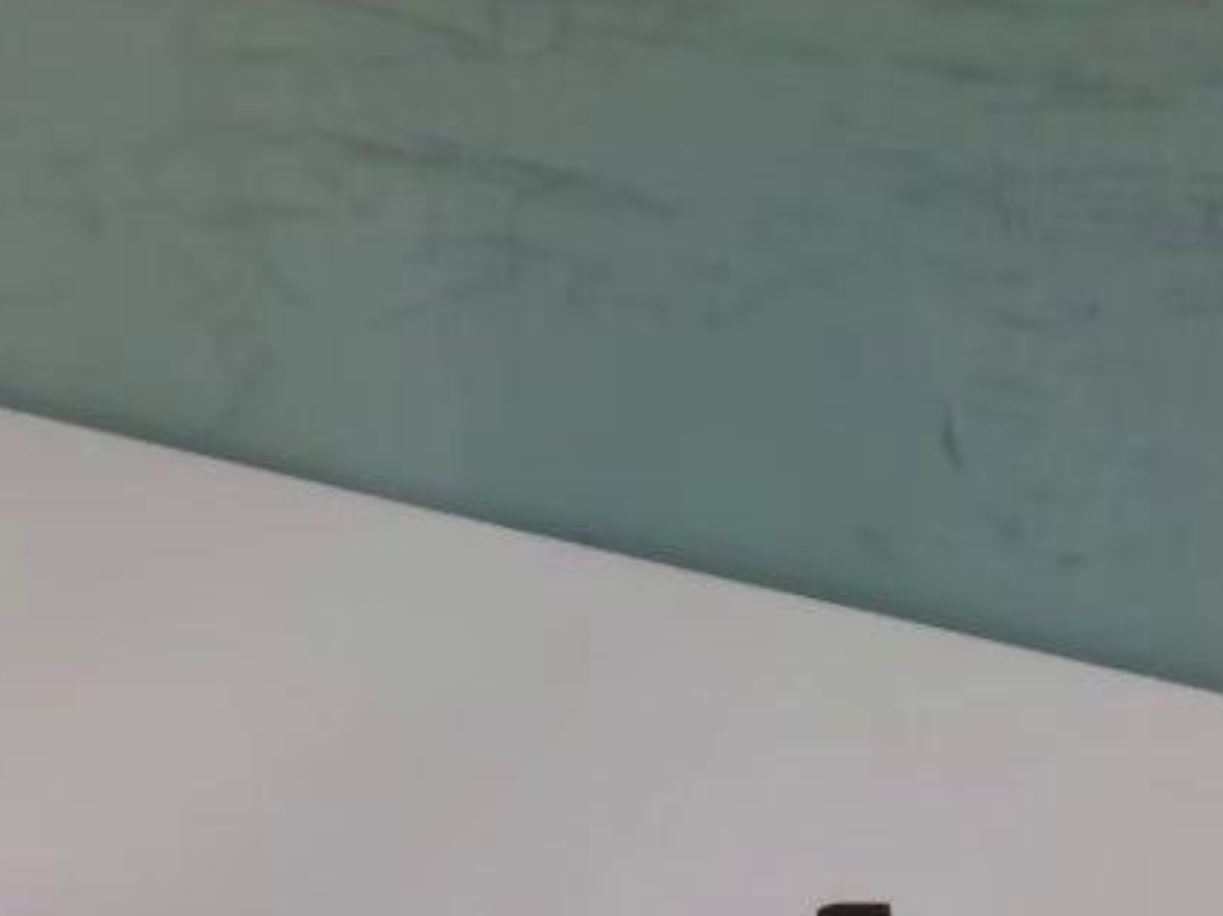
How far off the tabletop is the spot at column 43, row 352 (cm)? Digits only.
2.3

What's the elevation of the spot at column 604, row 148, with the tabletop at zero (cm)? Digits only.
10.5

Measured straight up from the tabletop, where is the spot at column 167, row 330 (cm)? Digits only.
3.9

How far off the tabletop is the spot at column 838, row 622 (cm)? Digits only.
0.0

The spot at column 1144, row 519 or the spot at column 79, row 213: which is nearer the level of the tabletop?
spot at column 1144, row 519

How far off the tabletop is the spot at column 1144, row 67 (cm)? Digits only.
12.7

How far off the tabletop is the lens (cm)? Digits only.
17.9

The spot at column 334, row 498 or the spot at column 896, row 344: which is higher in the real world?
spot at column 896, row 344

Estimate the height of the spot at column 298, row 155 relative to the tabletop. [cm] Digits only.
9.7

